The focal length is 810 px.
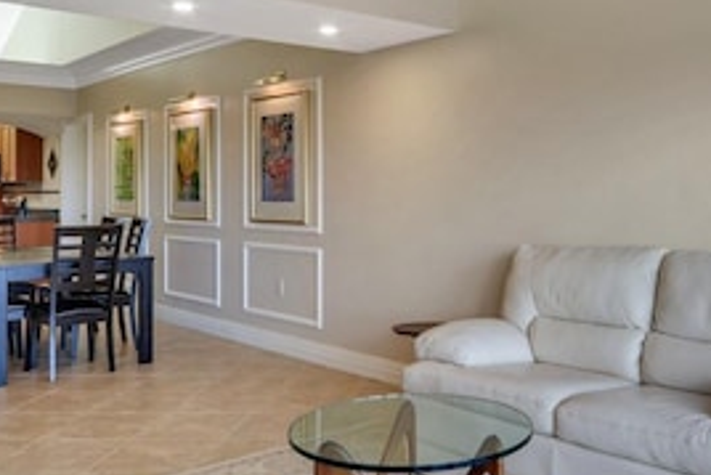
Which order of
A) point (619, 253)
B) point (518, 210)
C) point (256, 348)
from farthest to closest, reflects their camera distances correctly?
point (256, 348), point (518, 210), point (619, 253)

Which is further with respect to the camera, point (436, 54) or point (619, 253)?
point (436, 54)

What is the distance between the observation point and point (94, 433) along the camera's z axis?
4568mm

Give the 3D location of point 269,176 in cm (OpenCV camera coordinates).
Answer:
(-63, -49, 638)

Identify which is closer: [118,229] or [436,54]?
[436,54]

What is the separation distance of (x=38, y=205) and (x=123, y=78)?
3.75 metres

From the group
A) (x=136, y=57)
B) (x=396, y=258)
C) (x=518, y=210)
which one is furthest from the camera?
(x=136, y=57)

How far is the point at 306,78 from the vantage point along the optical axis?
592 centimetres

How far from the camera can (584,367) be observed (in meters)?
3.49

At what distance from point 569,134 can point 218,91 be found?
3.76 metres

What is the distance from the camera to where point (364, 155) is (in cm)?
544

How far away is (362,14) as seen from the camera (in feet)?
13.8

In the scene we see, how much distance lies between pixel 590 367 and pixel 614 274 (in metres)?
0.42

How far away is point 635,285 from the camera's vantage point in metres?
3.43

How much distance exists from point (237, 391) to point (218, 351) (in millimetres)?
1271

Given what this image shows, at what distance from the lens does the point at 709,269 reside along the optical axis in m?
3.17

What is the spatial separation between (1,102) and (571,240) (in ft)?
24.6

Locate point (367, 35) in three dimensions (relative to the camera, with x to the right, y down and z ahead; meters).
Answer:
(0.09, -1.23, 4.83)

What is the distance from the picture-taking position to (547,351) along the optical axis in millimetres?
3678

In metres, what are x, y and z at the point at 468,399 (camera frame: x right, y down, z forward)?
(0.44, 0.60, 3.08)

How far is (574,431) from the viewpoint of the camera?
291 cm

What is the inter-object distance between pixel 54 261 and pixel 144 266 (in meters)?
0.63

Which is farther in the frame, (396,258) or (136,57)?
(136,57)
